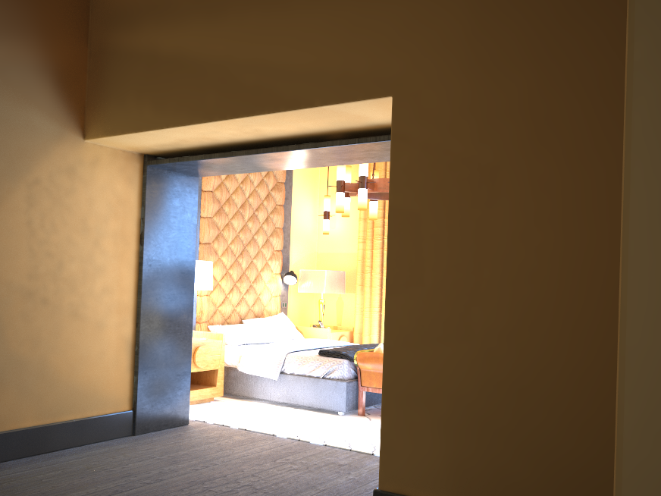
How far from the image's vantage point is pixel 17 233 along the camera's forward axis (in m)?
4.39

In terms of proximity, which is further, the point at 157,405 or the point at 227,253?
the point at 227,253

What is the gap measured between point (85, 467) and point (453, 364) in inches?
99.8

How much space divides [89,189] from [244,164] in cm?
114

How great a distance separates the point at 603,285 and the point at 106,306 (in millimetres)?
3547

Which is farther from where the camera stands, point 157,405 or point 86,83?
point 157,405

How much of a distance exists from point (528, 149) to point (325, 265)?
642 centimetres

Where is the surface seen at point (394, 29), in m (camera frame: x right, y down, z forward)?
(0.33, -1.12, 3.51)

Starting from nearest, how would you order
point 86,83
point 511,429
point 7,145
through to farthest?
point 511,429, point 7,145, point 86,83

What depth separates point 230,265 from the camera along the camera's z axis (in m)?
7.82

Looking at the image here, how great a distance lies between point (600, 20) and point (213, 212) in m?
5.29

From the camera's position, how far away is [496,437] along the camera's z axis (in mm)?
3063

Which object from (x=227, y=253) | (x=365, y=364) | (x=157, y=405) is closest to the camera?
(x=157, y=405)

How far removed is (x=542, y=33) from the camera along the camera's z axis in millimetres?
3088

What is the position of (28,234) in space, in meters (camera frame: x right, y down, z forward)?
(-2.02, -0.09, 4.46)

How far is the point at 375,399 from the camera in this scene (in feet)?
21.9

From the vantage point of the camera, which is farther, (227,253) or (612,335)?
(227,253)

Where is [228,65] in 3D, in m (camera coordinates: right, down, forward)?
(-0.62, -1.11, 4.12)

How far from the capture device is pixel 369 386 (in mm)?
6267

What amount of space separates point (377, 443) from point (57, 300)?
2.60 metres

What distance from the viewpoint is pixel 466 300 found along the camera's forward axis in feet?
10.5

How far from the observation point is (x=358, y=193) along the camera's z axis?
6687 millimetres

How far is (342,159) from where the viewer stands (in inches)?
187
